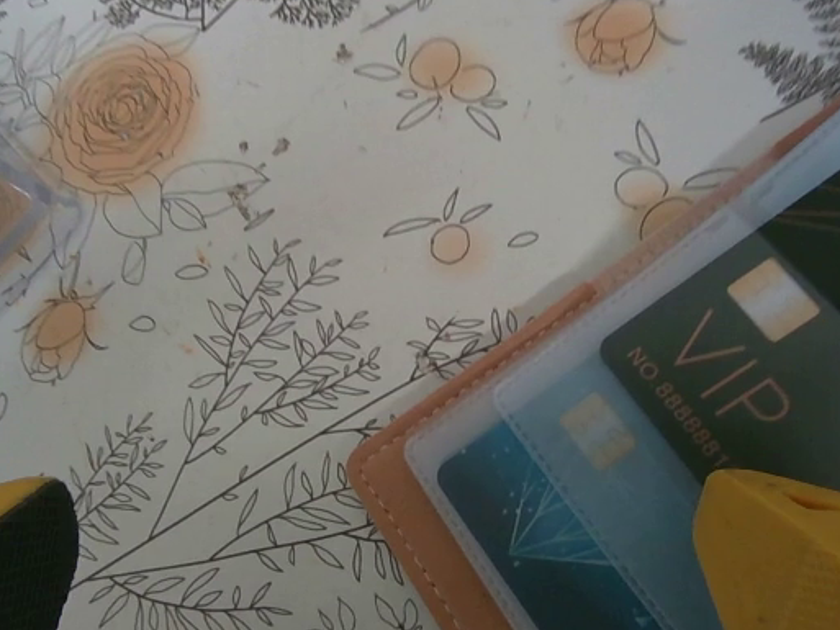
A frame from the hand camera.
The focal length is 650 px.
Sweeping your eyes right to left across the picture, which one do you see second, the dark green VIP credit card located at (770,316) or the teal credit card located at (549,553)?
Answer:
the teal credit card
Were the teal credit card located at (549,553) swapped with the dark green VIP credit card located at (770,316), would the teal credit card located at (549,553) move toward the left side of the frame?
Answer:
no
